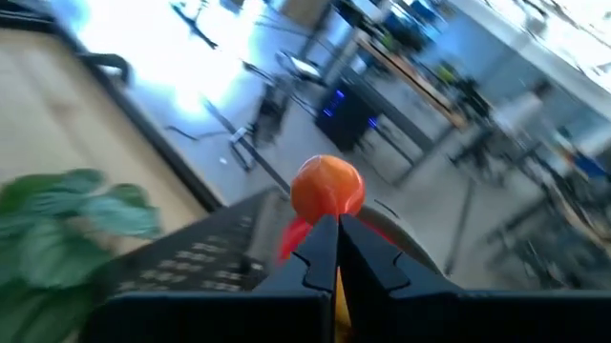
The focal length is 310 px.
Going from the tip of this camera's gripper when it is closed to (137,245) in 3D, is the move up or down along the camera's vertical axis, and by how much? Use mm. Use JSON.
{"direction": "down", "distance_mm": 41}

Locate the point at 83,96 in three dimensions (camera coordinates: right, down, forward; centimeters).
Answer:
(-37.4, -12.3, 50.0)

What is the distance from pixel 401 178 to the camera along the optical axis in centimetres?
315.4

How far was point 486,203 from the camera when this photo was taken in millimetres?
4184

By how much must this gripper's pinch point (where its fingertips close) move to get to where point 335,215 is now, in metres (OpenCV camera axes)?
(-0.002, -0.003, 0.003)

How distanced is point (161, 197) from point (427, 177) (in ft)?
12.01

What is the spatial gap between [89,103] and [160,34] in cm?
254.0

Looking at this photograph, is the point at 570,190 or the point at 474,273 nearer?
the point at 474,273

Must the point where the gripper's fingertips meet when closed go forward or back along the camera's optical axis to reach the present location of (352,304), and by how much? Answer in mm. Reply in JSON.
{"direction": "back", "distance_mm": 27}

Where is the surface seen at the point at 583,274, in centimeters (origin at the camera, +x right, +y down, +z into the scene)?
(245.0, 93.2, 276.2)

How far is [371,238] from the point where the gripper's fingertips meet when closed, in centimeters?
2.6

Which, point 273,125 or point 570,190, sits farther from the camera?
point 570,190

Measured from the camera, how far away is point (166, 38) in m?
2.62

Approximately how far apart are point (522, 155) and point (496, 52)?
134.6cm

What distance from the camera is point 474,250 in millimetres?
3085

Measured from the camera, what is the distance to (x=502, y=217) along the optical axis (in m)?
4.02

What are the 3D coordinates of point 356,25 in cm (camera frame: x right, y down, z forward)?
(46.6, -153.4, 321.7)

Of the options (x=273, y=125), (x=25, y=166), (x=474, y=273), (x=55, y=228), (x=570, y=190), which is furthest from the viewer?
(x=570, y=190)

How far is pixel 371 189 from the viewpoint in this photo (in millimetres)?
2783

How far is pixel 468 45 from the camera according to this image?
12.418ft

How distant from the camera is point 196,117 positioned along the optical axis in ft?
6.82

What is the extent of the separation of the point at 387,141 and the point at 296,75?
126.8 cm

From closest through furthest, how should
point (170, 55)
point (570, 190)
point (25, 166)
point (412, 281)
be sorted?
point (412, 281) → point (25, 166) → point (170, 55) → point (570, 190)

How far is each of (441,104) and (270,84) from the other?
1.45 m

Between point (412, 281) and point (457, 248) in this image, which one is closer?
point (412, 281)

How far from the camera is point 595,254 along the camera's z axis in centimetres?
274.0

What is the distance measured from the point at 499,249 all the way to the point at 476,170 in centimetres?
127.5
